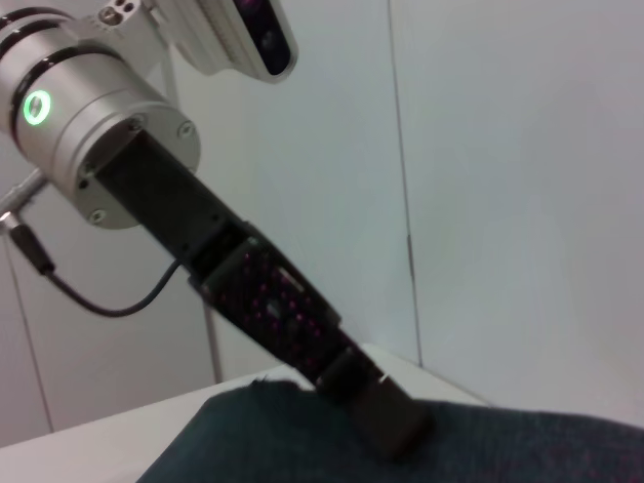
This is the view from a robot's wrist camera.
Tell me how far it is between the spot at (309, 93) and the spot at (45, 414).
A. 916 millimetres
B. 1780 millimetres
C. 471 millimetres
A
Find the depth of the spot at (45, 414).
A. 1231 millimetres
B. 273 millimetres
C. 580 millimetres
A
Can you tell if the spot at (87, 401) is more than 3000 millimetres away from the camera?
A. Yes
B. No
B
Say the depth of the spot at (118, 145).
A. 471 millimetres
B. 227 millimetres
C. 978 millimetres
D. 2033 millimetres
B
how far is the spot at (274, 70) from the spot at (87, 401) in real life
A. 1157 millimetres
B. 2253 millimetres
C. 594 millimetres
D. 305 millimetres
A
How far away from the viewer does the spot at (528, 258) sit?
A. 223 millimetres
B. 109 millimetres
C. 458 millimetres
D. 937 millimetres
C
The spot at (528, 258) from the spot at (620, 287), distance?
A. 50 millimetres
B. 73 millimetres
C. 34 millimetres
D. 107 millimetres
B
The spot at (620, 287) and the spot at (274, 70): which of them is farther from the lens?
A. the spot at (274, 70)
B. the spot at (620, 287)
B
